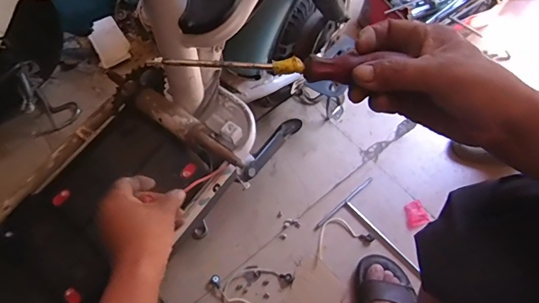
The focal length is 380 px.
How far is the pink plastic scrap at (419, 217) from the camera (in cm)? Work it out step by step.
Edge pixels: (409, 202), (421, 226)
Actual size ≈ 6.2 cm
Apparent size = √((421 - 409)² + (226 - 202)²) = 27 px
Distance from the camera = focal length · actual size / apparent size = 380 · 6.2 / 27 = 87.3 cm
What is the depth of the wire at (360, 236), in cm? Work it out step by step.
Edge pixels: (316, 257), (374, 238)
Actual size ≈ 13.7 cm
Apparent size = √((374 - 316)² + (257 - 238)²) = 61 px
Distance from the camera = focal length · actual size / apparent size = 380 · 13.7 / 61 = 85.3 cm
